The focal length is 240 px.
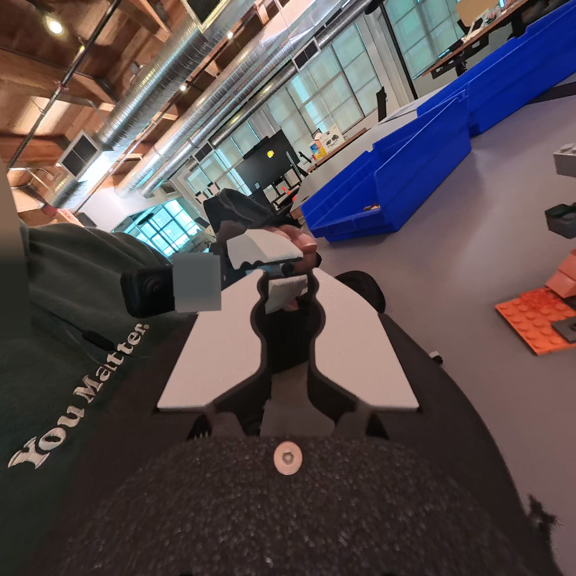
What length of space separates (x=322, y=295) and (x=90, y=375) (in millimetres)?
243

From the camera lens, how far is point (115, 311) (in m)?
0.282

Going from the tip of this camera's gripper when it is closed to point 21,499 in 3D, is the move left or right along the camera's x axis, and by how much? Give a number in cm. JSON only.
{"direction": "left", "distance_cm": 16.5}

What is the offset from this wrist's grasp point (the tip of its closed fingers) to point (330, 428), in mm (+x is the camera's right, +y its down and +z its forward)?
(34, 122, 51)

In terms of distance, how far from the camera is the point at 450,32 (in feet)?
15.835

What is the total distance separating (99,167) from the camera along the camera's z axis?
141.85 inches

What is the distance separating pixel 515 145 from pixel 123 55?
483.5 cm

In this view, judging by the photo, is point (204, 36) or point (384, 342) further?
point (204, 36)

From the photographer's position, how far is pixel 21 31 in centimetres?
234.6

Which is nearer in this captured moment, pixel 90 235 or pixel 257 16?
pixel 90 235

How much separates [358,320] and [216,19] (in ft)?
13.142

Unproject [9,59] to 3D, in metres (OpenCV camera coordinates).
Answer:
(-2.737, -2.248, 2.378)

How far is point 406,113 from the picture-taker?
1069mm

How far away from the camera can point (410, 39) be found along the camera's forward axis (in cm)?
496.9

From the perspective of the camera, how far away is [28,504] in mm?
150

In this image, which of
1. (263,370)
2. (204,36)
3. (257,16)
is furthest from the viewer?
(257,16)

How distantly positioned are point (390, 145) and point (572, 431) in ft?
2.058

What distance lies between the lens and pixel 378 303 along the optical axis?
0.264 metres

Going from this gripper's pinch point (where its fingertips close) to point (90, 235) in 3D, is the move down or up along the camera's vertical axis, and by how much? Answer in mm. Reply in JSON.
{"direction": "up", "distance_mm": 62}

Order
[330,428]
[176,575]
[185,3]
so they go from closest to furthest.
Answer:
[176,575] → [330,428] → [185,3]

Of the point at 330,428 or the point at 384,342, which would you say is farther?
the point at 330,428

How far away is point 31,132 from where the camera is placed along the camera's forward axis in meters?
2.730

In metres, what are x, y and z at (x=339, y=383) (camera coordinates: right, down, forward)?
(0.014, 0.027, 0.068)

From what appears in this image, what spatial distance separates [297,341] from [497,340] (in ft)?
0.592

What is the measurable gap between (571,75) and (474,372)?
2.258 feet

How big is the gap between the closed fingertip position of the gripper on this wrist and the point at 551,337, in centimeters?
16.9

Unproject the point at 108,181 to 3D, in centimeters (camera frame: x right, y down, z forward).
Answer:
(-368.9, -218.5, 496.5)
